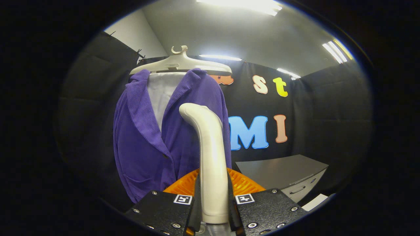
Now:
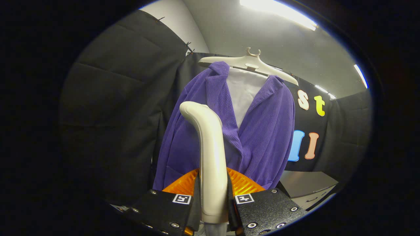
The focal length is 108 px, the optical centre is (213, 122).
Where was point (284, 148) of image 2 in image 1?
hidden
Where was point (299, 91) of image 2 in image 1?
[254, 76]
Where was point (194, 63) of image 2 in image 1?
hidden
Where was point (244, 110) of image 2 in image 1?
[163, 114]
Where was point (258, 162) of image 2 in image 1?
[189, 162]
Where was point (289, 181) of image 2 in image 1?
[255, 171]
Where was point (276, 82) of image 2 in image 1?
[192, 76]
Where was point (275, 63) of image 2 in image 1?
[231, 53]
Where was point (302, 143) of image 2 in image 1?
[268, 127]
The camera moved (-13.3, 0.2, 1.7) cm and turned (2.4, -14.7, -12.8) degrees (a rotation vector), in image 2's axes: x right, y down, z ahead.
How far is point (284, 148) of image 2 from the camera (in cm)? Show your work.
In image 1: hidden, so can't triangulate
Estimated depth ≈ 24.8 cm
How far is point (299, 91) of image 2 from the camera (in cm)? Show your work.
In image 1: (254, 76)
Lens distortion: too large to triangulate
Estimated depth ≈ 78.2 cm
